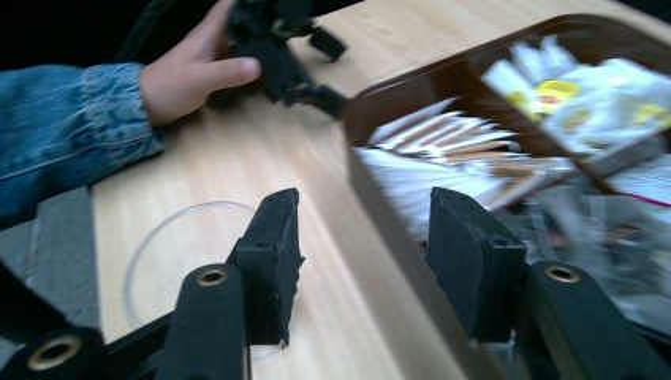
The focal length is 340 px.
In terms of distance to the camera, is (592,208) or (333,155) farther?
(333,155)

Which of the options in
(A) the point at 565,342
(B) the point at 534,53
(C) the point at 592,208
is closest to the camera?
(A) the point at 565,342

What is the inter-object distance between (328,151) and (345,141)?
76 millimetres

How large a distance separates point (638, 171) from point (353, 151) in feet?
0.672

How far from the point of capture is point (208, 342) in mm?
51

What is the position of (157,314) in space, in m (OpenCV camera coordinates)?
(-0.124, 0.087, 0.240)

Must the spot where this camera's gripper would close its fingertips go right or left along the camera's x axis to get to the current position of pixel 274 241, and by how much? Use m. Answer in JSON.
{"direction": "left", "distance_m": 0.022}

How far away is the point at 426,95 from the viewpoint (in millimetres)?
280

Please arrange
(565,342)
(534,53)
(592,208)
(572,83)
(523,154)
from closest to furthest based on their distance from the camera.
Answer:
1. (565,342)
2. (592,208)
3. (523,154)
4. (572,83)
5. (534,53)

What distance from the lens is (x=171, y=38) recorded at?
32.8 centimetres

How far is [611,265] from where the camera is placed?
177 millimetres

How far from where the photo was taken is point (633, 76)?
0.854 feet

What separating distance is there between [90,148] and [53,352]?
0.283m

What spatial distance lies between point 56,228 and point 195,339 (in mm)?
1443

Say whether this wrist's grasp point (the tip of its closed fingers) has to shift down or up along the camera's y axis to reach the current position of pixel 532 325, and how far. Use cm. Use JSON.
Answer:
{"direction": "down", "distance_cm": 1.7}

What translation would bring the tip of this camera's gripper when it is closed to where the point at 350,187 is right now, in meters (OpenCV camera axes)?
(0.005, -0.011, 0.174)

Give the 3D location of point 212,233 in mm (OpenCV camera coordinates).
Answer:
(-96, 34, 273)

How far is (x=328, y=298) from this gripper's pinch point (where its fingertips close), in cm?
14.0

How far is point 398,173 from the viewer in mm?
225

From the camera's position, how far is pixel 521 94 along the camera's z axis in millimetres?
264

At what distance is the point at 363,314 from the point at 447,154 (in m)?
0.124

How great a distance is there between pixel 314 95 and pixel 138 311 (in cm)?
21.3

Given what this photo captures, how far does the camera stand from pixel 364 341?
8.55 inches

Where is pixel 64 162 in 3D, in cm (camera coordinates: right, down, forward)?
(-21.8, -2.3, 27.6)

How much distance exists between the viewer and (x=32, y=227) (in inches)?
45.97

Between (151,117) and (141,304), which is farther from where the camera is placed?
(151,117)
